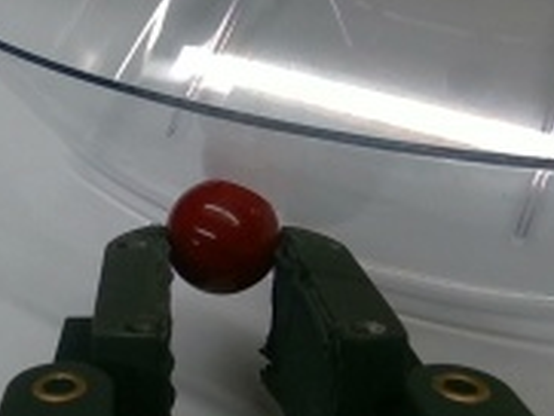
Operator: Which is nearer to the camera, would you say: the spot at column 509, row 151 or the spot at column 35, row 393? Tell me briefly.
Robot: The spot at column 35, row 393, it seems.
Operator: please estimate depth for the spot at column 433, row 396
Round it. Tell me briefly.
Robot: Depth: 7 centimeters.
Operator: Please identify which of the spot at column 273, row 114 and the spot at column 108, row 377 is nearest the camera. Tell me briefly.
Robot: Closer: the spot at column 108, row 377
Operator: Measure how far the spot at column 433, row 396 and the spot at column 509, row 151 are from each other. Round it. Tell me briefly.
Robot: Close to 8 centimeters.
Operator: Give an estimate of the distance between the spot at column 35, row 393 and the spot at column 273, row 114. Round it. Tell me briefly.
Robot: Somewhere around 10 centimeters.
